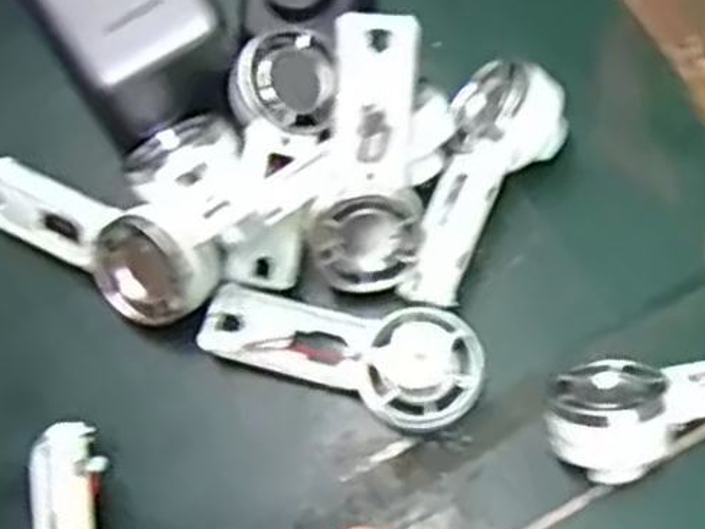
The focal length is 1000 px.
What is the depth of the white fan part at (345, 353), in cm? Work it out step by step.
Edge pixels: (218, 290), (480, 396)
Physical size ≈ 9.7 cm
Apparent size = √((480 - 218)² + (396 - 290)²) = 283 px
Distance from the camera = focal length × physical size / apparent size = 1000 × 9.7 / 283 = 34.3 cm
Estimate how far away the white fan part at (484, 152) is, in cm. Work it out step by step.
Edge pixels: (544, 70), (396, 292)
Physical size ≈ 9.4 cm
Apparent size = √((544 - 396)² + (292 - 70)²) = 267 px
Distance from the camera = focal length × physical size / apparent size = 1000 × 9.4 / 267 = 35.2 cm
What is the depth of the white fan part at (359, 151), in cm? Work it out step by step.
Edge pixels: (375, 12), (358, 292)
Physical size ≈ 9.3 cm
Apparent size = √((375 - 358)² + (292 - 12)²) = 281 px
Distance from the camera = focal length × physical size / apparent size = 1000 × 9.3 / 281 = 33.1 cm
